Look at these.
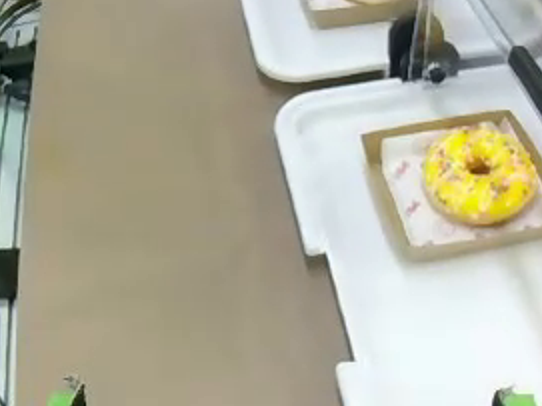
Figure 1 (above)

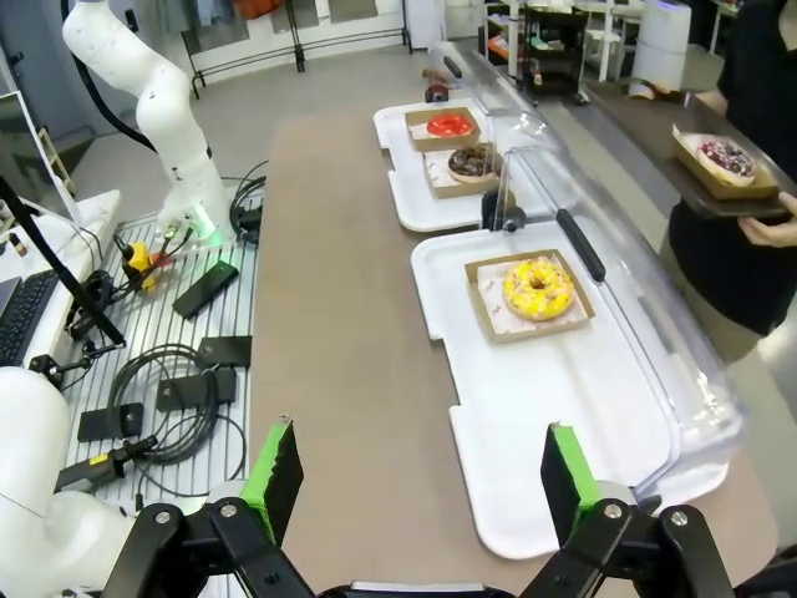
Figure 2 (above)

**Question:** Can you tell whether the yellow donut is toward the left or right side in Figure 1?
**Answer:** right

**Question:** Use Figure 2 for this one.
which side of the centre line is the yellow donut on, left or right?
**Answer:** right

